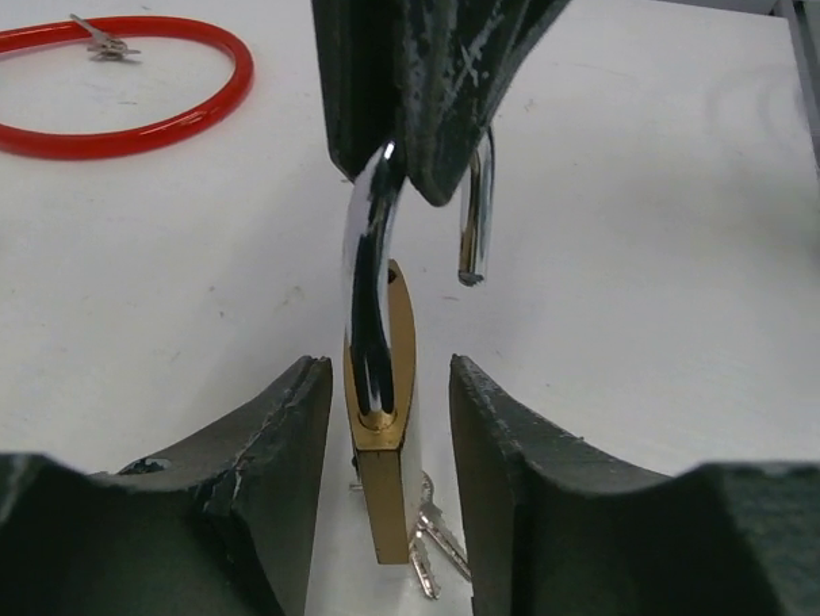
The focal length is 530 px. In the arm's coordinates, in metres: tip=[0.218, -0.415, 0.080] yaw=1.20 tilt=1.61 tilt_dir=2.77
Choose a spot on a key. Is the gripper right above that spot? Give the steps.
Key: at (430, 523)
Going straight down, the gripper lands at: (388, 461)
Gap right in the picture ≈ 0.014 m
Gap up in the picture ≈ -0.021 m
Picture right, in the arm's axes = (cos(yaw), sin(yaw)) = (cos(1.20), sin(1.20)) = (0.362, 0.932)
Picture up, in the arm's axes = (-sin(yaw), cos(yaw)) = (-0.932, 0.362)
Move = gap right · picture right + gap up · picture up = 0.014 · (0.362, 0.932) + (-0.021) · (-0.932, 0.362) = (0.025, 0.005) m
Target = tip + move = (0.218, -0.415) + (0.025, 0.005) = (0.243, -0.410) m
Length of the move = √(0.025² + 0.005²) = 0.025 m
Lined up (within 0.02 m)? 0.025 ≥ 0.02, so no
